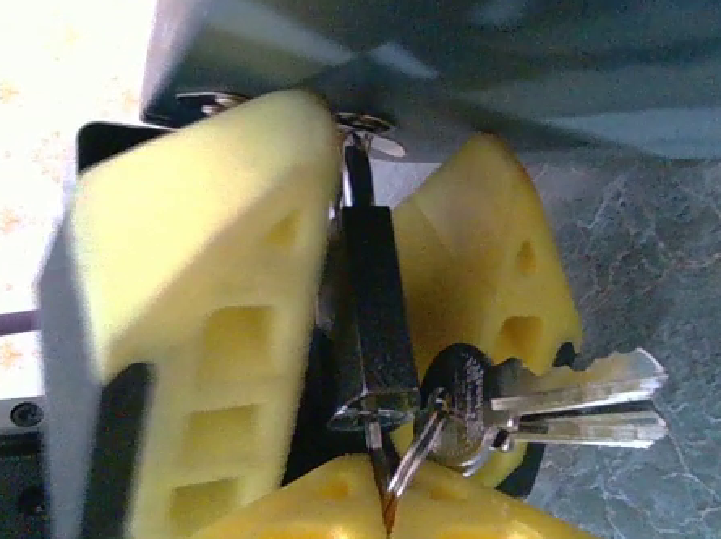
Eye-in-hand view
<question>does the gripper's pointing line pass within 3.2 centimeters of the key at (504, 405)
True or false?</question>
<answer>true</answer>
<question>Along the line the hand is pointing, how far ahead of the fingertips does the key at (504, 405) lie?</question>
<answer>6 millimeters</answer>
